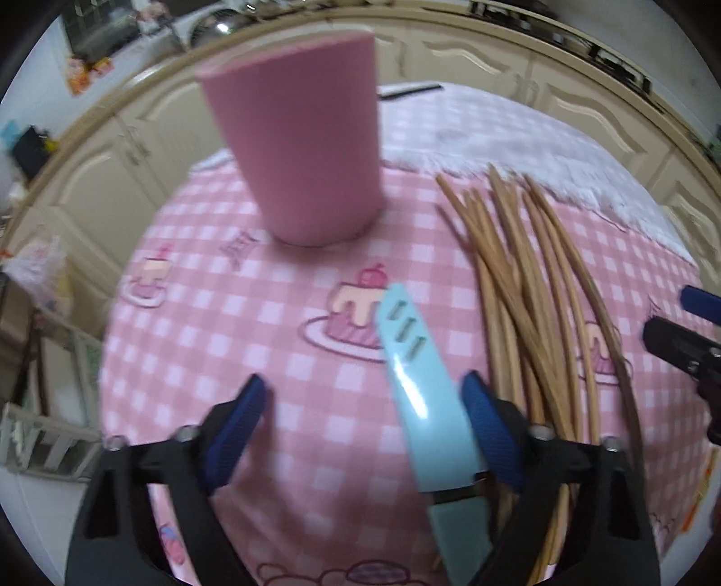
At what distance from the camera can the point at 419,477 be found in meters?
0.095

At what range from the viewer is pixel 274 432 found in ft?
0.370

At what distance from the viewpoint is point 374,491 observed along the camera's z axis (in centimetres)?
9.9

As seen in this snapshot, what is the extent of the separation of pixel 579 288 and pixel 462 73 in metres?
0.805

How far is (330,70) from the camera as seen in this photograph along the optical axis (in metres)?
0.073

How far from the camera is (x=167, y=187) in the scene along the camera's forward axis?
2.591ft

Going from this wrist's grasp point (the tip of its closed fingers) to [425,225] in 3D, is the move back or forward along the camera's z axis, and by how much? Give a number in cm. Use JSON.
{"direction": "forward", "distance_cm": 3.0}

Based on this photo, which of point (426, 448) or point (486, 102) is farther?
point (486, 102)

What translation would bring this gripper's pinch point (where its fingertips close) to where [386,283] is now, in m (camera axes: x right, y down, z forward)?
(0.012, -0.044, 0.013)

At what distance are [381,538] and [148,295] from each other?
0.200m

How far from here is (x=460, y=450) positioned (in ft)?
0.318

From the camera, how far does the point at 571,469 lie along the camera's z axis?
0.051 meters

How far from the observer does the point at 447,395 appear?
11.0 cm

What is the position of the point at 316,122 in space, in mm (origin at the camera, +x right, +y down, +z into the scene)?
(-18, -69, 91)

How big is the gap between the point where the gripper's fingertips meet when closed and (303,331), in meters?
0.036

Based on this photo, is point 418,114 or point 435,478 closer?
point 435,478

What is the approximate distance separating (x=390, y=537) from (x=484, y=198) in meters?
0.205

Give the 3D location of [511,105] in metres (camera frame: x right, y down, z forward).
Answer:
(0.183, -0.242, 0.242)

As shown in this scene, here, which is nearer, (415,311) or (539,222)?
(415,311)

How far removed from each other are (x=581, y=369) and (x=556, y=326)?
0.029 m

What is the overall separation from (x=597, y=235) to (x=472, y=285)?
0.427ft

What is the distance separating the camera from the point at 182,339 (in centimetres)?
13.5

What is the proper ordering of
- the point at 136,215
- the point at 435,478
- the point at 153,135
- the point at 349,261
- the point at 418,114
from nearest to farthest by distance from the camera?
the point at 435,478
the point at 349,261
the point at 418,114
the point at 153,135
the point at 136,215

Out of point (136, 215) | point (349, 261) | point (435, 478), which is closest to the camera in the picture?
point (435, 478)

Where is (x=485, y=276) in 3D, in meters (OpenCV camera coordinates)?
(0.062, -0.013, 0.132)

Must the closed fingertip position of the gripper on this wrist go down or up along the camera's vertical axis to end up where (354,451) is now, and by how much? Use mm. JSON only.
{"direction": "down", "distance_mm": 30}

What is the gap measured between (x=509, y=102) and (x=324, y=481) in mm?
414
